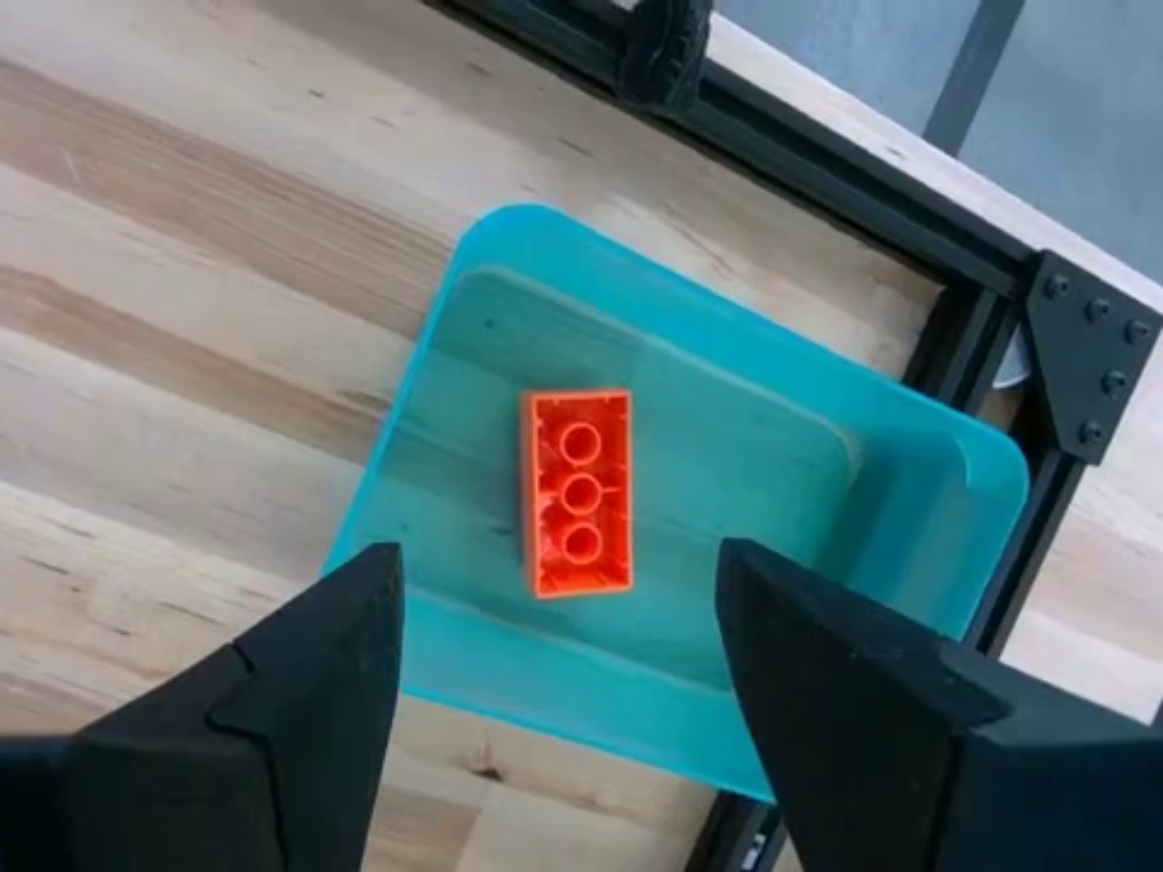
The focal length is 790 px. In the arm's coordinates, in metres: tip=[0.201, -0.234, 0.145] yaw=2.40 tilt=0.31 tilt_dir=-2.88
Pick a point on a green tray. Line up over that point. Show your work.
Green tray: at (459, 437)
Where the gripper would land: (447, 444)
Offset right in the image ~ 0.004 m
Offset up in the image ~ 0.002 m
Image right, in the arm's axes = (cos(yaw), sin(yaw)) = (cos(2.40), sin(2.40)) = (-0.737, 0.675)
Image up, in the arm's axes = (-sin(yaw), cos(yaw)) = (-0.675, -0.737)
Move = offset right * image right + offset up * image up = 0.004 * (-0.737, 0.675) + 0.002 * (-0.675, -0.737) = (-0.004, 0.001) m
New position = tip + move = (0.201, -0.234) + (-0.004, 0.001) = (0.197, -0.233) m
Length of the move = sqrt((-0.004)**2 + 0.001**2) = 0.004 m
Lined up to begin with (within 0.02 m)? 0.004 < 0.02, so yes
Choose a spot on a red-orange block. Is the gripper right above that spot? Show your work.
Red-orange block: at (577, 492)
Where the gripper would land: (447, 444)
Offset right in the image ~ 0.040 m
Offset up in the image ~ -0.015 m
Image right, in the arm's axes = (cos(yaw), sin(yaw)) = (cos(2.40), sin(2.40)) = (-0.737, 0.675)
Image up, in the arm's axes = (-sin(yaw), cos(yaw)) = (-0.675, -0.737)
Move = offset right * image right + offset up * image up = 0.040 * (-0.737, 0.675) + (-0.015) * (-0.675, -0.737) = (-0.019, 0.038) m
New position = tip + move = (0.201, -0.234) + (-0.019, 0.038) = (0.182, -0.196) m
Length of the move = sqrt((-0.019)**2 + 0.038**2) = 0.042 m
Lined up (within 0.02 m)? 0.042 >= 0.02, so no
